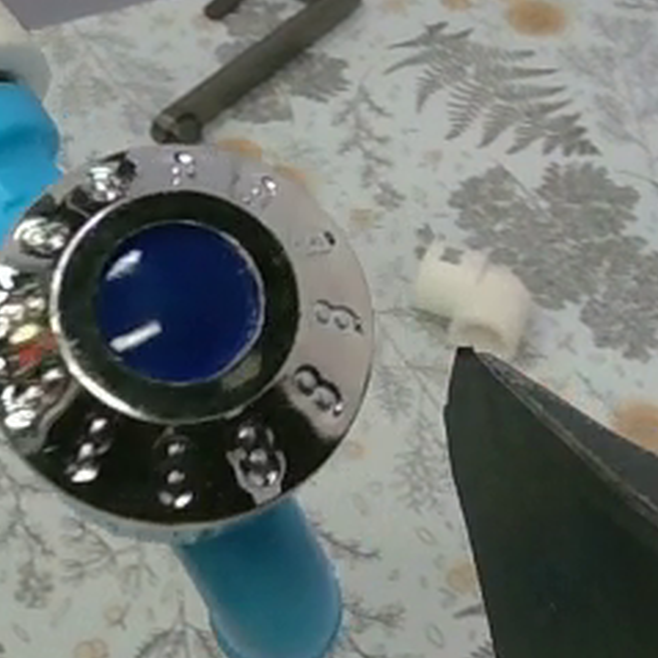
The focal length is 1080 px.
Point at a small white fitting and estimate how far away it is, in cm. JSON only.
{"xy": [472, 295], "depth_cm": 52.5}
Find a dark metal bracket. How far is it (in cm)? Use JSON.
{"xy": [260, 45], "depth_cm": 68.8}
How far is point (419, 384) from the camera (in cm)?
53.1
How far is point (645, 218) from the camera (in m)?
0.596
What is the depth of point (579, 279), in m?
0.570
